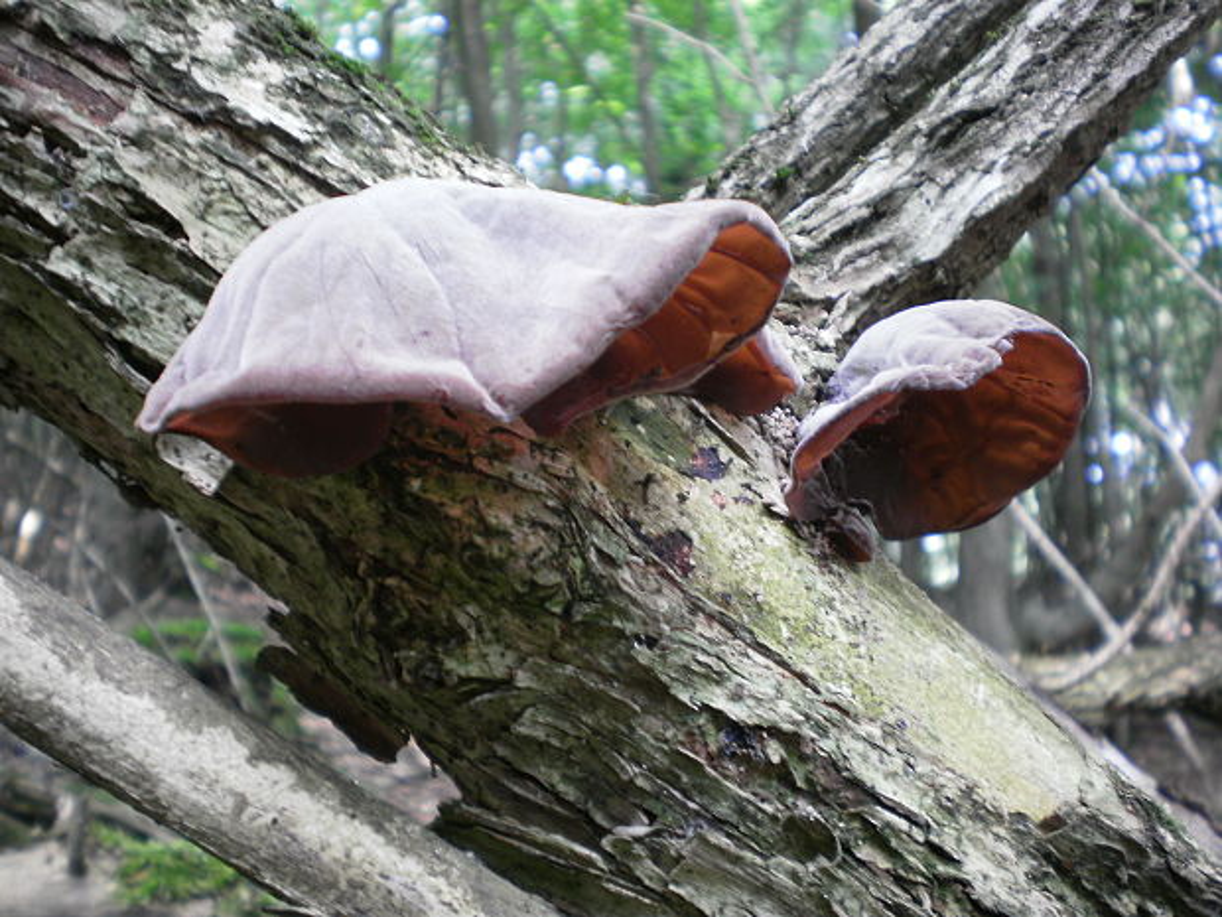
### Report the depth value at the thin twig near (209, 616). Give it in m. Round it.
1.7 m

